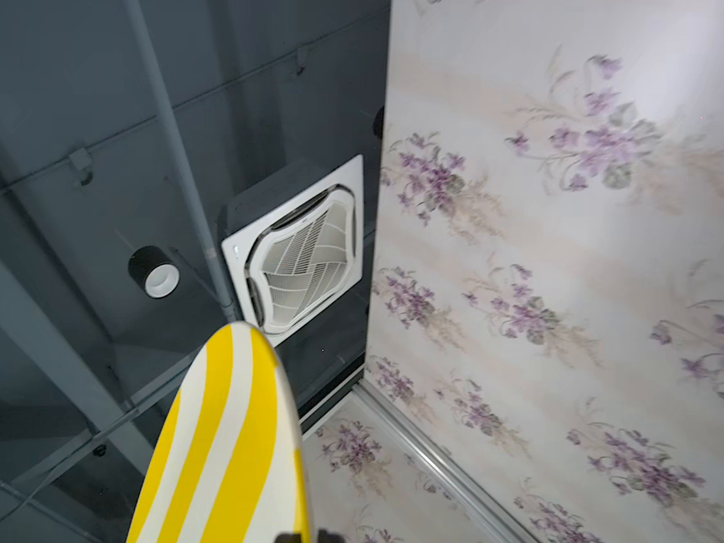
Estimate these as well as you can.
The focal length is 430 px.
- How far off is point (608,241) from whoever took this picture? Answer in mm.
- 453 mm
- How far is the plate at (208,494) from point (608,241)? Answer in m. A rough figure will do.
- 0.43 m
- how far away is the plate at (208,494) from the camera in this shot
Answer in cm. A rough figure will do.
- 14 cm
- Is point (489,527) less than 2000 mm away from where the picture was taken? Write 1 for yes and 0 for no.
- 1
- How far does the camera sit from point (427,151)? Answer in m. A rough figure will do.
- 0.55 m
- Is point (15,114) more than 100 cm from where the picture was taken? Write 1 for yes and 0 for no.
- 1
